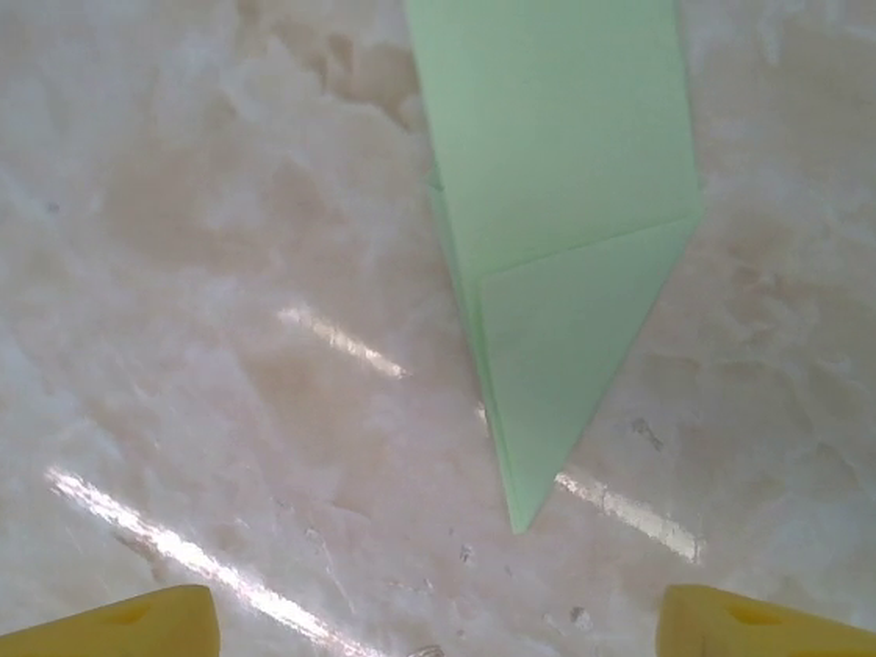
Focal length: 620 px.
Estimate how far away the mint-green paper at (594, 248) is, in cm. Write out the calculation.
Real span ≈ 8.8 cm
Endpoints: (451, 267), (689, 237)
Apparent span = sqrt((689 - 451)^2 + (267 - 237)^2) = 240 px
Distance = focal length * real span / apparent span = 620 * 8.8 / 240 = 22.7 cm
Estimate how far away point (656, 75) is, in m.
0.225
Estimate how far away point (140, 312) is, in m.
0.223
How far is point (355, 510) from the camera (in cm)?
22.2
